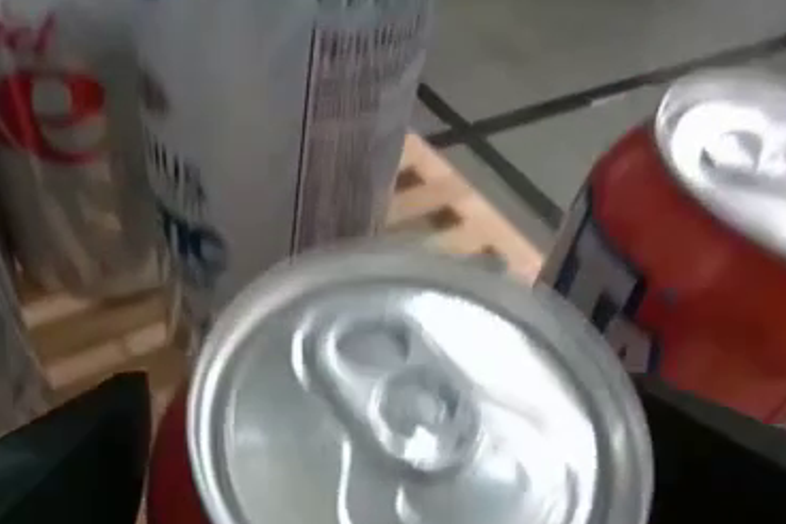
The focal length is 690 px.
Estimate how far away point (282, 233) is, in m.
0.140
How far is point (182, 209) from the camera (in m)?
0.143
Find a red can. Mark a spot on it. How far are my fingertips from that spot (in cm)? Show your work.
Where the fingertips would meet: at (399, 407), depth ≈ 10.9 cm
Red can: at (416, 424), depth ≈ 7.5 cm
Forward = object depth - fingertip depth = 7.5 - 10.9 = -3.4 cm
Right of the fingertips ≈ -0.1 cm
Down from the fingertips ≈ -0.4 cm
Total distance = sqrt(forward^2 + right^2 + down^2) = sqrt((-3.4)^2 + (-0.1)^2 + (-0.4)^2) = 3.4 cm
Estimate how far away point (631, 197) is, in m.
0.124
